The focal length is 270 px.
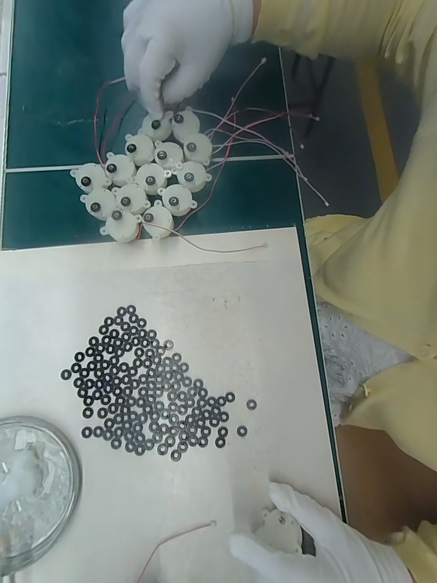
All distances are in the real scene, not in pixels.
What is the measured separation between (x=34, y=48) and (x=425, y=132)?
47.5cm

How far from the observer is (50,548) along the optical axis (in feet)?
0.807

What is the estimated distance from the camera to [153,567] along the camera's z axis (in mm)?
253

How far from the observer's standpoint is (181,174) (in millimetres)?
296

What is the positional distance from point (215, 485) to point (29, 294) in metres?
0.280

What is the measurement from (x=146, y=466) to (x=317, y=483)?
174mm

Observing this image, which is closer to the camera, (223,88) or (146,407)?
(146,407)

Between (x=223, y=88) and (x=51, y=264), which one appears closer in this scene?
(x=51, y=264)

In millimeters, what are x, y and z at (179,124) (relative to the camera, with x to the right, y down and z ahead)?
(-45, -190, 304)

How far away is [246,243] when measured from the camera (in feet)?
1.022

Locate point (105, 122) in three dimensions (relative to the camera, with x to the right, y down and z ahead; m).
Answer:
(-0.139, -0.209, 0.329)

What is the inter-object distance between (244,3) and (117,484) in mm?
474

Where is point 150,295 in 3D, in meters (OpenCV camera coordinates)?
(-0.076, 0.005, 0.299)

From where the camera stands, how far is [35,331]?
11.24 inches

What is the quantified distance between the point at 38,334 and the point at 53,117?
26.5 cm

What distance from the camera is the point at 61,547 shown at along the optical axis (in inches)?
9.60

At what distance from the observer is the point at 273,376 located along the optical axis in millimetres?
287

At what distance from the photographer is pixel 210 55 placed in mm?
272

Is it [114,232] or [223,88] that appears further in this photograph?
[223,88]

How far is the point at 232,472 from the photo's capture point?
0.269 m

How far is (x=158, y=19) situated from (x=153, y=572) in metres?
0.513
